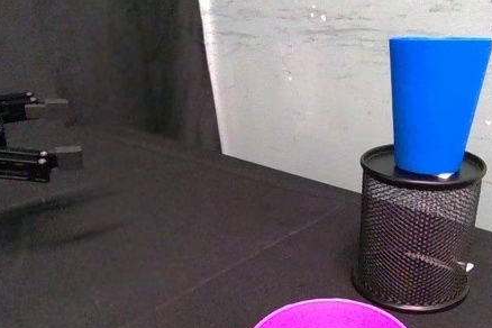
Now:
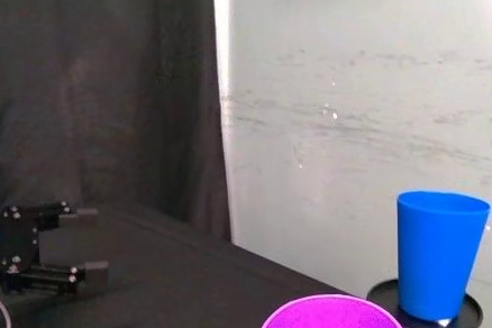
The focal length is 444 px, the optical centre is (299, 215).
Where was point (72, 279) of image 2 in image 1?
[42, 161]
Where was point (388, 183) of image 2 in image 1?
[382, 87]
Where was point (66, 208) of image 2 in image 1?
[32, 98]
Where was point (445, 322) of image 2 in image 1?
[445, 176]
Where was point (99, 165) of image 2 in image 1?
[77, 86]
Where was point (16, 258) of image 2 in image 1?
out of view
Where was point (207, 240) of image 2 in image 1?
[195, 152]
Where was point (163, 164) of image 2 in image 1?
[145, 84]
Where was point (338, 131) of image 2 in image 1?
[328, 35]
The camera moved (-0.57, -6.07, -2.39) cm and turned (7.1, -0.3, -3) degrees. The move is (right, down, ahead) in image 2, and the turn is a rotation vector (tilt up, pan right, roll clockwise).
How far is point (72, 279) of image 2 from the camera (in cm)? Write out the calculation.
In image 1: (42, 161)
Lens distortion: small
With the camera's turn undone = (42, 161) rotated by (-7.1, 0.3, 3) degrees = (49, 203)
Disparity in y = 203 - 279 = -76 px
Pixels from centre = 203 - 215 = -12 px
Depth = (focal length × move down - pixels from centre × move ahead) / disparity = (444 × (-6.07) - (-12) × (-2.39)) / (-76) = (-2695.08 - 28.68) / (-76) = -2723.76 / (-76) = 35.8 cm
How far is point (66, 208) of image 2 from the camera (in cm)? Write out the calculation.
In image 1: (32, 98)
Lens distortion: small
With the camera's turn undone = (32, 98) rotated by (-7.1, 0.3, 3) degrees = (47, 142)
Disparity in y = 142 - 208 = -66 px
Pixels from centre = 142 - 215 = -73 px
Depth = (focal length × move down - pixels from centre × move ahead) / disparity = (444 × (-6.07) - (-73) × (-2.39)) / (-66) = (-2695.08 - 174.47) / (-66) = -2869.55 / (-66) = 43.5 cm
